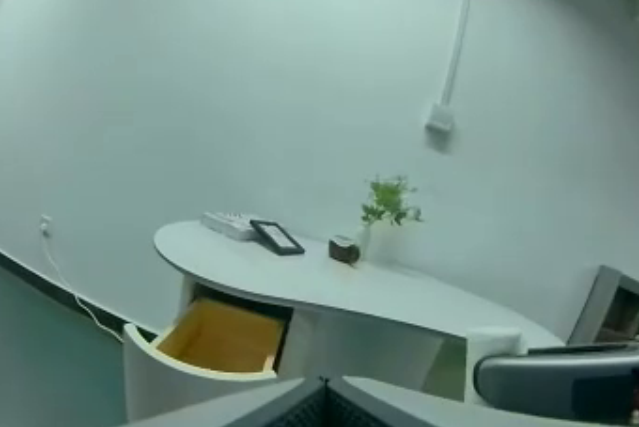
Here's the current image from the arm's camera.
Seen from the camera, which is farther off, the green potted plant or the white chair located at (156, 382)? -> green potted plant
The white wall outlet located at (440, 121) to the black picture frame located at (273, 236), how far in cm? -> 73.2
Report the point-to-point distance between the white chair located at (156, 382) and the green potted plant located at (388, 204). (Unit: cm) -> 79.4
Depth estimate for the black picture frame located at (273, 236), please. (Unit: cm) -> 81.5
